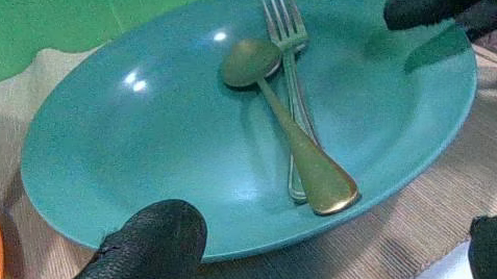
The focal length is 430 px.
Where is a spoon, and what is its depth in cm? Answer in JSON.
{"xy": [330, 188], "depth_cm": 16.8}
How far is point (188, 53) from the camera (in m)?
0.272
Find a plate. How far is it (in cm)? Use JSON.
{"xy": [143, 126], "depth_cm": 23.9}
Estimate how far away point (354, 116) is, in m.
0.220
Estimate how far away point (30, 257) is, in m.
0.203
